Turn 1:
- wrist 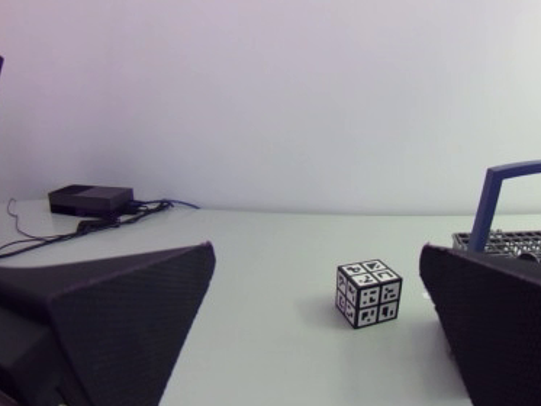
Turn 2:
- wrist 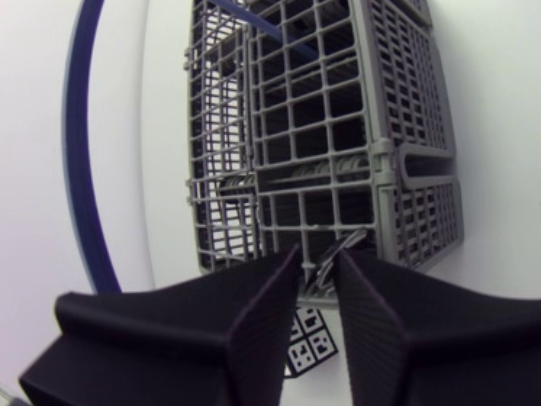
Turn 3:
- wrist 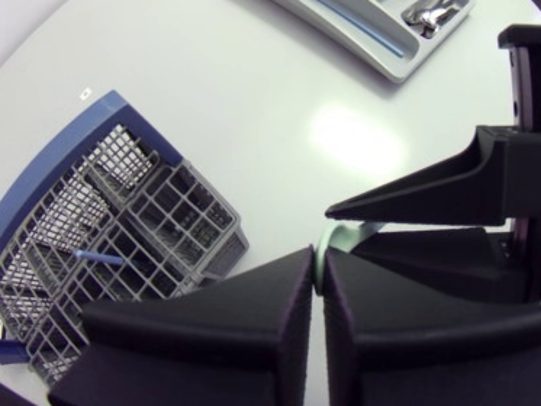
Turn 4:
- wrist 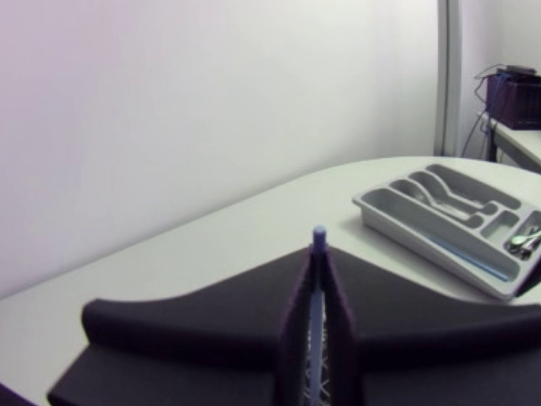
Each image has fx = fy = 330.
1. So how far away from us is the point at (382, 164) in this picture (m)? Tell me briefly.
The depth of the point at (382, 164) is 0.900 meters.
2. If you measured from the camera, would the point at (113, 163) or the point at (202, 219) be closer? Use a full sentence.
In the depth comparison of the point at (113, 163) and the point at (202, 219), the closer one is the point at (113, 163).
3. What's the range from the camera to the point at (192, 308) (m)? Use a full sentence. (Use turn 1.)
Judging by eye, the point at (192, 308) is 0.094 meters from the camera.
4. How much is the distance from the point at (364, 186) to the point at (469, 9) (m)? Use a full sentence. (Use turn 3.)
Measured point to point, the point at (364, 186) and the point at (469, 9) are 0.374 meters apart.
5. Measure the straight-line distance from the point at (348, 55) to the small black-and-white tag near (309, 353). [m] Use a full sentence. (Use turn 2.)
The distance separating the point at (348, 55) and the small black-and-white tag near (309, 353) is roughly 0.247 meters.
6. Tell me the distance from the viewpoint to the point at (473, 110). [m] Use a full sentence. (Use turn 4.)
The point at (473, 110) appears at a camera distance of 1.370 meters.
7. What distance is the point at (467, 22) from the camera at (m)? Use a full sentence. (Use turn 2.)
The photo places the point at (467, 22) at a depth of 0.178 meters.
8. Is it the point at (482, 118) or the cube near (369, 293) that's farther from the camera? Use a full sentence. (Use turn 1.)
Checking the point at (482, 118) against the cube near (369, 293), the farther from the camera turns out to be the point at (482, 118).
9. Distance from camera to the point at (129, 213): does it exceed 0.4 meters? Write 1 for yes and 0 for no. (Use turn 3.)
0
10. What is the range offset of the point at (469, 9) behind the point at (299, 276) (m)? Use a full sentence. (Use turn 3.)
Along the optical axis, the point at (469, 9) is offset behind the point at (299, 276) by 0.325 meters.
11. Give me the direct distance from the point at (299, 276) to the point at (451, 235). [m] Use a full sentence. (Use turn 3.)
In the real scene, the point at (299, 276) and the point at (451, 235) are separated by 0.093 meters, point to point.
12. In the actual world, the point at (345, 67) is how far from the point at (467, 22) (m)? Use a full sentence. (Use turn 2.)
The vector from the point at (345, 67) to the point at (467, 22) has a length of 0.137 meters.
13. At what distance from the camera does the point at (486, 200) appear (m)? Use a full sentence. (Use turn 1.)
The camera's distance to the point at (486, 200) comes out to 0.240 meters.
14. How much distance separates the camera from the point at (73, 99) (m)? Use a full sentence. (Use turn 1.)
The point at (73, 99) has a depth from the camera of 0.863 meters.
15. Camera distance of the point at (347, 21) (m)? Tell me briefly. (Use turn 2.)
The camera depth at the point at (347, 21) is 0.123 meters.
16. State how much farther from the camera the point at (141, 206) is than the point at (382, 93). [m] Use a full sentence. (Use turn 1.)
The range offset of the point at (141, 206) beyond the point at (382, 93) is 0.126 meters.
